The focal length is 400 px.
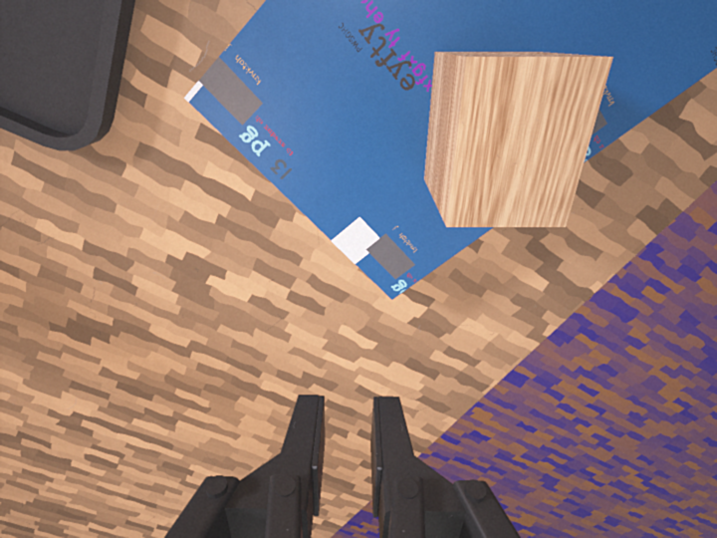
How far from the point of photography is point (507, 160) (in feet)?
0.480

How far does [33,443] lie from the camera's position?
1.193ft

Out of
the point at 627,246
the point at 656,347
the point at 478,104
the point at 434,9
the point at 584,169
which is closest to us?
the point at 478,104

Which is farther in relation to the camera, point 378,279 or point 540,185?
point 378,279

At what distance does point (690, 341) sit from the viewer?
1.134 m

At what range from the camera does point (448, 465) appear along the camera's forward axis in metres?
1.416

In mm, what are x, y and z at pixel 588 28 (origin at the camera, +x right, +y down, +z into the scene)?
(103, -107, 179)

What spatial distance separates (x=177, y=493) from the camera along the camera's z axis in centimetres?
40.2

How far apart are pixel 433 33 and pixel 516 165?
0.260 ft

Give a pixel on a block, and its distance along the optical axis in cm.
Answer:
[510, 134], 14.2 cm

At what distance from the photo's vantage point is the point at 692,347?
1.145 metres

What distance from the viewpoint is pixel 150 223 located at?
0.256 meters

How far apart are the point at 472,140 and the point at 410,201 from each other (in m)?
0.078

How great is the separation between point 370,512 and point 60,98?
171.3cm

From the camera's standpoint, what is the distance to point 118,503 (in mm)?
410

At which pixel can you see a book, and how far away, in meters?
[370,100], 0.194 meters

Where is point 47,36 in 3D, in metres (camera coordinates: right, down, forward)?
(-0.157, -0.117, 0.202)

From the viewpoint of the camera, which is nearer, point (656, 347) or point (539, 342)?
point (539, 342)

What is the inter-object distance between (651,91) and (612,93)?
0.72 inches
